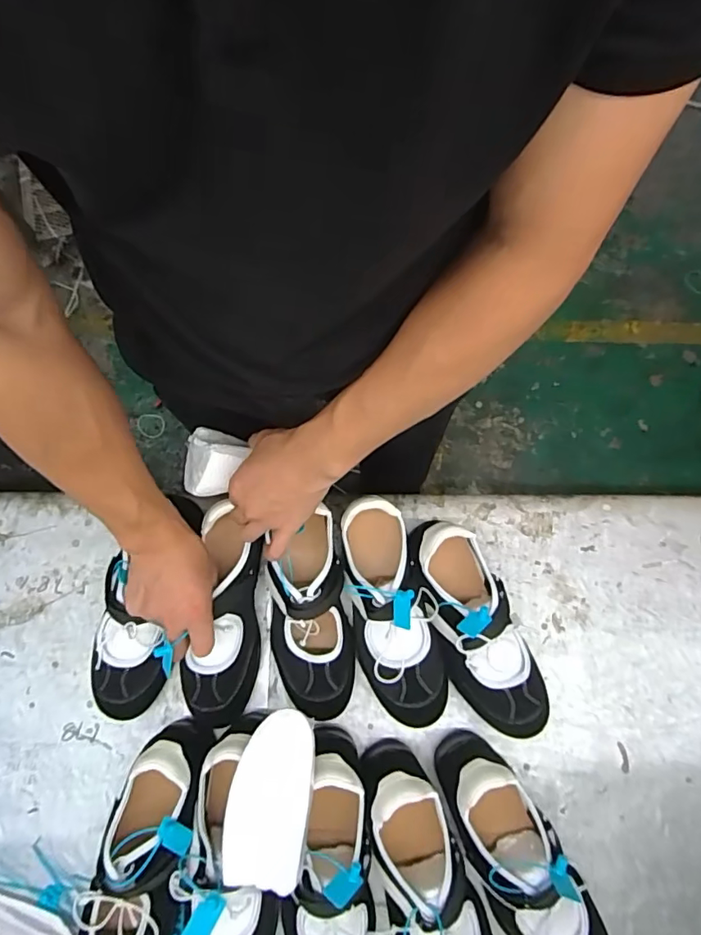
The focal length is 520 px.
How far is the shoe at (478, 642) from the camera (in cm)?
56.2
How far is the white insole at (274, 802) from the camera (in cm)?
44.9
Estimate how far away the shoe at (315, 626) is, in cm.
57.2
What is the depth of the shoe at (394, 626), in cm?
55.5
